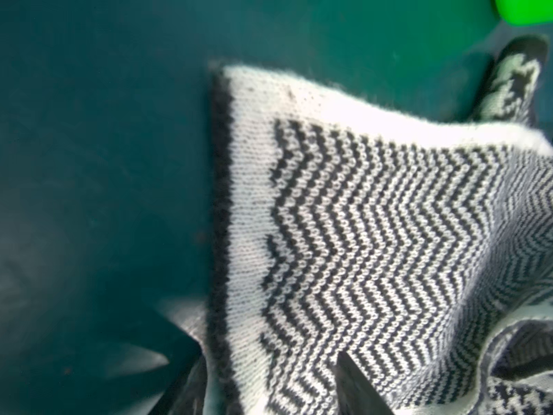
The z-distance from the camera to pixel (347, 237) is 11.1 cm.
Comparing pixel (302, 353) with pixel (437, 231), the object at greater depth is pixel (437, 231).
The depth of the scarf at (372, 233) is 12.0 cm.
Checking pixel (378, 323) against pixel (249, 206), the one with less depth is pixel (249, 206).
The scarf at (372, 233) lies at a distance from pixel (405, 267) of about 3.5 cm.
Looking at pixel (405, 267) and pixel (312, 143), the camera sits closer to pixel (312, 143).
